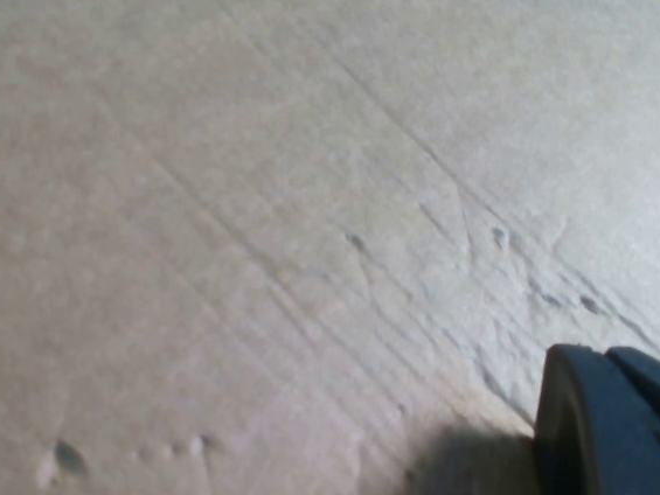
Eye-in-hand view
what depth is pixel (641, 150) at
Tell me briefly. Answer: About 25.9 cm.
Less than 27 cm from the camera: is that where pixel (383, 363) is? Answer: Yes
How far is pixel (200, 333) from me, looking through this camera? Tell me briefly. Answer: 13.9 cm from the camera.
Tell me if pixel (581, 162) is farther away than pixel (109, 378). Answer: Yes
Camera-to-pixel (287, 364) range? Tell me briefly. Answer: The depth is 14.4 cm.
